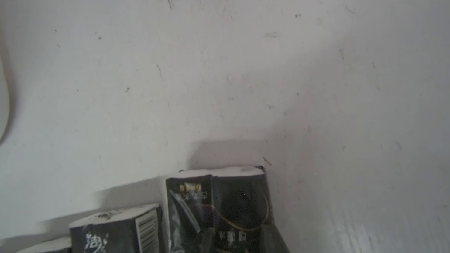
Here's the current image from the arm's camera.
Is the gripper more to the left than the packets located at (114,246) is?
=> No
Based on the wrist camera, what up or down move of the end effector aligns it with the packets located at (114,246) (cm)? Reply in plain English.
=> It's 0.3 cm down.
